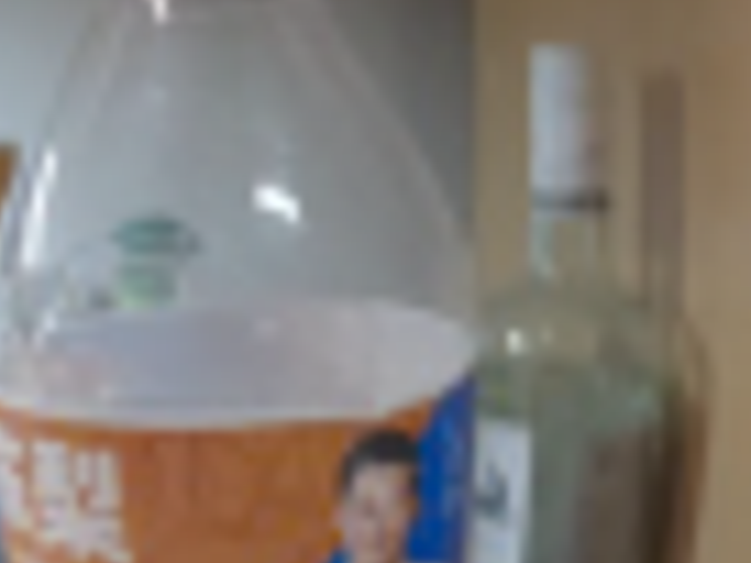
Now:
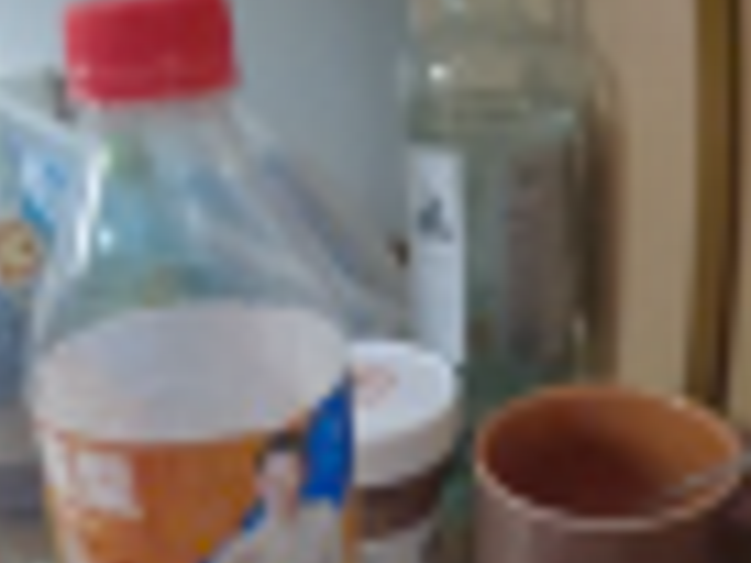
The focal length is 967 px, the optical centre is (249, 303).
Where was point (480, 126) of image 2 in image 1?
[557, 402]
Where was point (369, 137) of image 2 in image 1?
hidden
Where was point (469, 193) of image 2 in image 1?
[537, 474]
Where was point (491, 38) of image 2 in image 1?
[575, 305]
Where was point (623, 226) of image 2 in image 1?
[698, 518]
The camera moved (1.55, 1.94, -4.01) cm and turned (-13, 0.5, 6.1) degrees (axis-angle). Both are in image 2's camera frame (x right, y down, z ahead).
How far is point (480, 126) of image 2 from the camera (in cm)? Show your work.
Same point in image 1: (557, 402)
Lens distortion: too large to triangulate
Depth by eye ≈ 37.3 cm
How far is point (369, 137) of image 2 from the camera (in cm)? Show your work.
Same point in image 1: hidden, so can't triangulate
Depth by eye ≈ 70.2 cm
